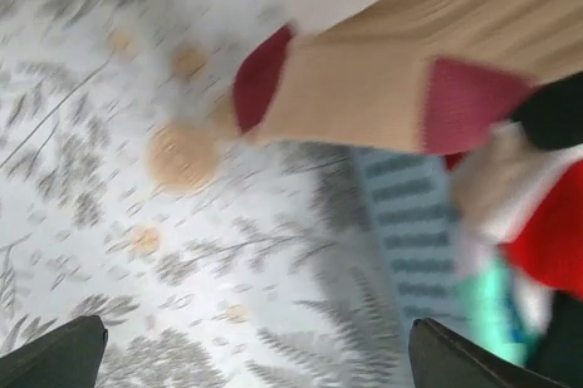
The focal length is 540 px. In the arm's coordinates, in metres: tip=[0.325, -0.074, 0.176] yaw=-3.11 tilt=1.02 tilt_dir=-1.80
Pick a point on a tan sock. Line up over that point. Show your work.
Tan sock: pixel (395, 60)
Where the gripper would land: (150, 319)
Error right in the image ≈ 0.058 m
Error up in the image ≈ 0.092 m
Image right, in the arm's axes = (cos(yaw), sin(yaw)) = (cos(-3.11), sin(-3.11)) = (-1.000, -0.032)
Image up, in the arm's axes = (-sin(yaw), cos(yaw)) = (0.032, -1.000)
Move = error right * image right + error up * image up = 0.058 * (-1.000, -0.032) + 0.092 * (0.032, -1.000) = (-0.055, -0.094) m
Goal = tip + move = (0.325, -0.074) + (-0.055, -0.094) = (0.270, -0.168) m
Distance to move = sqrt((-0.055)^2 + (-0.094)^2) = 0.109 m
Lined up before moving (within 0.02 m)? 0.109 >= 0.02, so no
